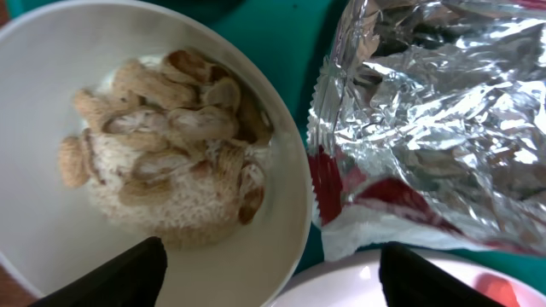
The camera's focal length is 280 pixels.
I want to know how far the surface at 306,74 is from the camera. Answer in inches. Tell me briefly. The camera sees the surface at 306,74 at a depth of 4.7 inches.
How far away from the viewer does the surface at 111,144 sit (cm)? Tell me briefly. In camera coordinates, the surface at 111,144 has a depth of 12.3 centimetres.
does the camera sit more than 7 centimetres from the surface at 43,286 Yes
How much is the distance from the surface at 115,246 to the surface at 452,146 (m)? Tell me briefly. Measured in 3D, the distance from the surface at 115,246 to the surface at 452,146 is 0.147 metres.
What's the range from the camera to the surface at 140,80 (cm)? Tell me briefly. The estimated depth of the surface at 140,80 from the camera is 10.6 centimetres.
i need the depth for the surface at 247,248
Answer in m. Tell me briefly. In camera coordinates, the surface at 247,248 has a depth of 0.125 metres.
